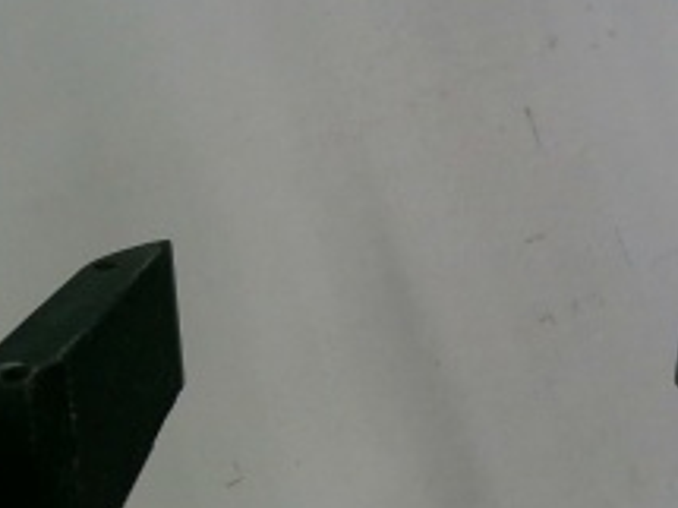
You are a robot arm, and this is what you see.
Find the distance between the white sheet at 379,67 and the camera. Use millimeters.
roughly 240 mm
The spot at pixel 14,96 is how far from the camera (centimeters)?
roughly 24.6 cm
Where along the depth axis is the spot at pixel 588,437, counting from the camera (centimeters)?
roughly 22.3 cm
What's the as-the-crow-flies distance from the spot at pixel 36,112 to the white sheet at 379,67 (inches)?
roughly 4.8 in
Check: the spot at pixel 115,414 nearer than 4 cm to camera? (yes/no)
no
